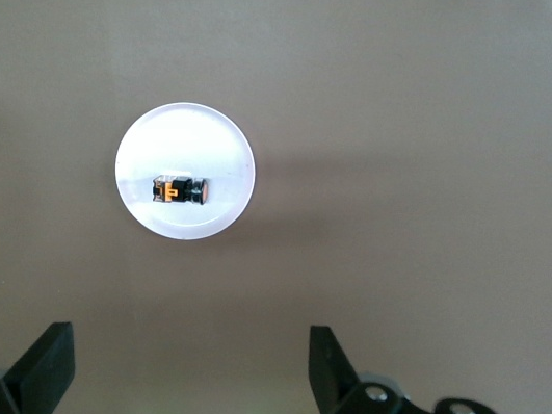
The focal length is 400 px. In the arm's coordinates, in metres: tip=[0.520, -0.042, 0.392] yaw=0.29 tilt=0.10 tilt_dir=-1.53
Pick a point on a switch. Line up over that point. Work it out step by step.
Switch: pixel (177, 189)
Where the gripper would land: (217, 172)
Gap right in the picture ≈ -0.052 m
Gap up in the picture ≈ -0.016 m
Picture right, in the arm's axes = (cos(yaw), sin(yaw)) = (cos(0.29), sin(0.29)) = (0.958, 0.286)
Picture up, in the arm's axes = (-sin(yaw), cos(yaw)) = (-0.286, 0.958)
Move = gap right × picture right + gap up × picture up = -0.052 × (0.958, 0.286) + (-0.016) × (-0.286, 0.958) = (-0.045, -0.030) m
Target = tip + move = (0.520, -0.042) + (-0.045, -0.030) = (0.475, -0.072) m
Distance to move = √((-0.045)² + (-0.030)²) = 0.054 m
Lined up before moving (within 0.02 m)? 0.054 ≥ 0.02, so no
